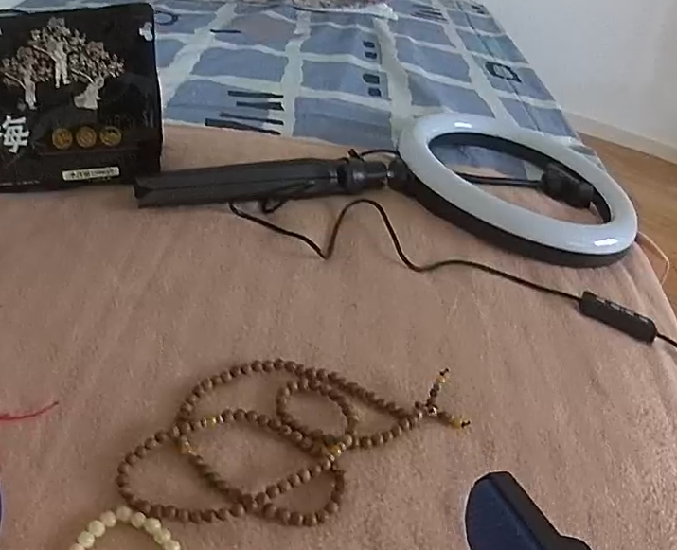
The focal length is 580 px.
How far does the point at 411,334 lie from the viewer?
37.6 cm

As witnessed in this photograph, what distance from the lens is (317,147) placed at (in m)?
0.552

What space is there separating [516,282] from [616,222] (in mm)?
145

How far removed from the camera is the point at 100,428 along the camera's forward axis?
0.278 metres

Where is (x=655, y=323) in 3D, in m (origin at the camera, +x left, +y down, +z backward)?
(-0.271, 0.037, -0.440)

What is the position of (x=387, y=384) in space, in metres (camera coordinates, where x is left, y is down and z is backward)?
(-0.030, 0.064, -0.339)

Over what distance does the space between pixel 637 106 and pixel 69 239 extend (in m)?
1.708

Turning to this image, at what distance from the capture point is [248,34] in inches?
33.52

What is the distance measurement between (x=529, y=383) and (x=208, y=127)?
378mm

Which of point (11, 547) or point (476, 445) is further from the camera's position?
point (476, 445)

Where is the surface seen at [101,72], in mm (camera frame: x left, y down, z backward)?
(175, -158, -401)

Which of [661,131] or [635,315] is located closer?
[635,315]

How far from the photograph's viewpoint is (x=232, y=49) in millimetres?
781

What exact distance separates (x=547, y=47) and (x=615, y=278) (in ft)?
4.140

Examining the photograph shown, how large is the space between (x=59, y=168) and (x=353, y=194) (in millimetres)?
247

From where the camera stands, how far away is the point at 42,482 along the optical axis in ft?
0.810

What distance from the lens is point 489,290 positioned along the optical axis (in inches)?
16.82

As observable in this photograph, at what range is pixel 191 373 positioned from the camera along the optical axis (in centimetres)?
32.0

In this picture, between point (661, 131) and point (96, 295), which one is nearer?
point (96, 295)

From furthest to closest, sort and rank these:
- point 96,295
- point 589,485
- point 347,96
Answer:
1. point 347,96
2. point 96,295
3. point 589,485

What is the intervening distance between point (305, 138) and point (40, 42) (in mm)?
288

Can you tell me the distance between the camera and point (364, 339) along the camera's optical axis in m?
0.365

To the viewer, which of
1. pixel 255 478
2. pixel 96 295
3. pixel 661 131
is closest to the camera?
pixel 255 478
